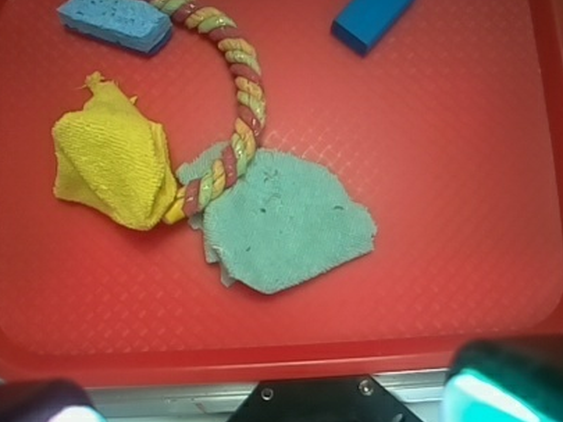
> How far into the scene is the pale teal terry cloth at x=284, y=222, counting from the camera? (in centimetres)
28.8 cm from the camera.
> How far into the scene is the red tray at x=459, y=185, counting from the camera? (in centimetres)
30.6 cm from the camera.
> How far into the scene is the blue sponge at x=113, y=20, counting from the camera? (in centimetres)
30.3 cm from the camera.
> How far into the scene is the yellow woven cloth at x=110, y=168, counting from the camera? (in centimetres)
26.2 cm from the camera.
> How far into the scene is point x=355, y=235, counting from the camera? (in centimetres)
29.1 cm from the camera.
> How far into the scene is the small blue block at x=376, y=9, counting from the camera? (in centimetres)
31.5 cm from the camera.
